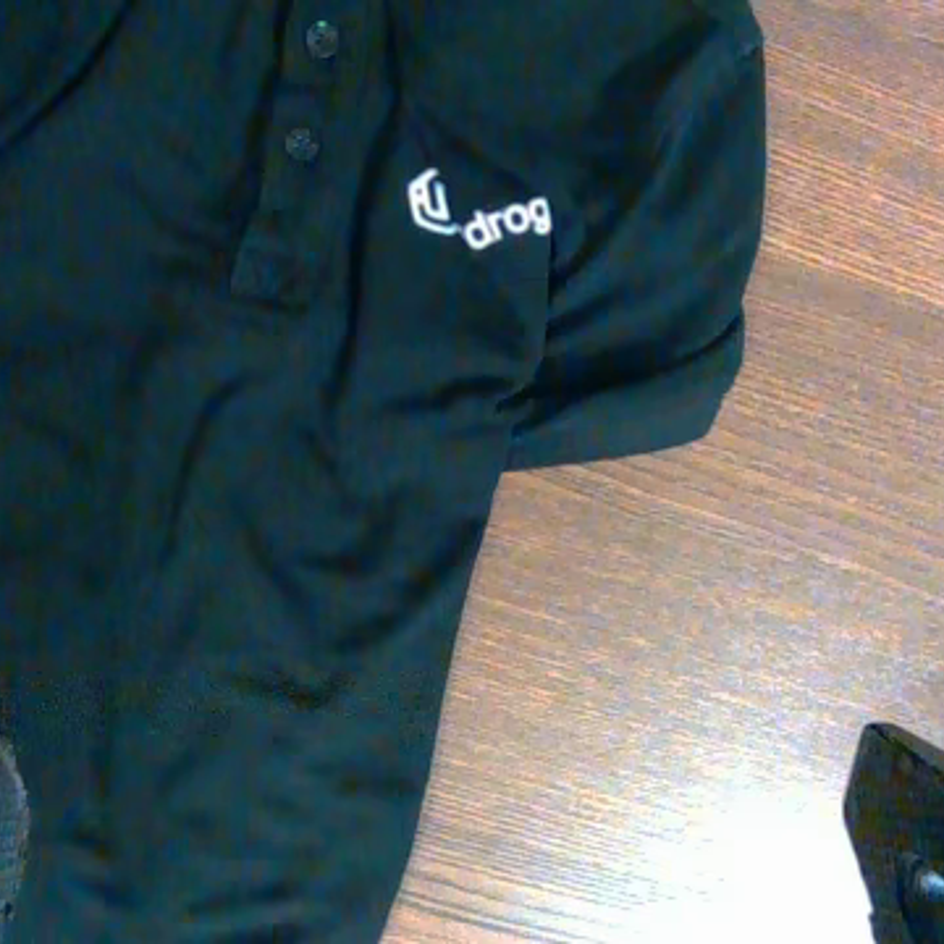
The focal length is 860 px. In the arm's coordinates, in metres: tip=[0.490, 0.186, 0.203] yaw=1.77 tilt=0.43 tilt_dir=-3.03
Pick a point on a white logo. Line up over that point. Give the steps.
White logo: at (525, 218)
Where the gripper would land: (415, 554)
Offset right in the picture ≈ 0.035 m
Offset up in the picture ≈ 0.112 m
Picture right, in the arm's axes = (cos(yaw), sin(yaw)) = (cos(1.77), sin(1.77)) = (-0.198, 0.980)
Picture up, in the arm's axes = (-sin(yaw), cos(yaw)) = (-0.980, -0.198)
Move = offset right × picture right + offset up × picture up = 0.035 × (-0.198, 0.980) + 0.112 × (-0.980, -0.198) = (-0.117, 0.012) m
Goal = tip + move = (0.490, 0.186) + (-0.117, 0.012) = (0.373, 0.198) m
Distance to move = √((-0.117)² + 0.012²) = 0.118 m
Lined up to begin with (within 0.02 m)? 0.118 ≥ 0.02, so no
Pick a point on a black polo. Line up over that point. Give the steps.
Black polo: at (263, 263)
Where the gripper would land: (415, 554)
Offset right in the picture ≈ -0.052 m
Offset up in the picture ≈ 0.097 m
Picture right, in the arm's axes = (cos(yaw), sin(yaw)) = (cos(1.77), sin(1.77)) = (-0.198, 0.980)
Picture up, in the arm's axes = (-sin(yaw), cos(yaw)) = (-0.980, -0.198)
Move = offset right × picture right + offset up × picture up = -0.052 × (-0.198, 0.980) + 0.097 × (-0.980, -0.198) = (-0.085, -0.070) m
Goal = tip + move = (0.490, 0.186) + (-0.085, -0.070) = (0.405, 0.116) m
Distance to move = √((-0.085)² + (-0.070)²) = 0.110 m
Lined up to begin with (within 0.02 m)? 0.110 ≥ 0.02, so no
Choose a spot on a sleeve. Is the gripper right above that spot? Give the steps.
Sleeve: at (641, 363)
Where the gripper would land: (415, 554)
Offset right in the picture ≈ 0.076 m
Offset up in the picture ≈ 0.067 m
Picture right, in the arm's axes = (cos(yaw), sin(yaw)) = (cos(1.77), sin(1.77)) = (-0.198, 0.980)
Picture up, in the arm's axes = (-sin(yaw), cos(yaw)) = (-0.980, -0.198)
Move = offset right × picture right + offset up × picture up = 0.076 × (-0.198, 0.980) + 0.067 × (-0.980, -0.198) = (-0.081, 0.061) m
Goal = tip + move = (0.490, 0.186) + (-0.081, 0.061) = (0.409, 0.247) m
Distance to move = √((-0.081)² + 0.061²) = 0.101 m
Lined up (within 0.02 m)? 0.101 ≥ 0.02, so no
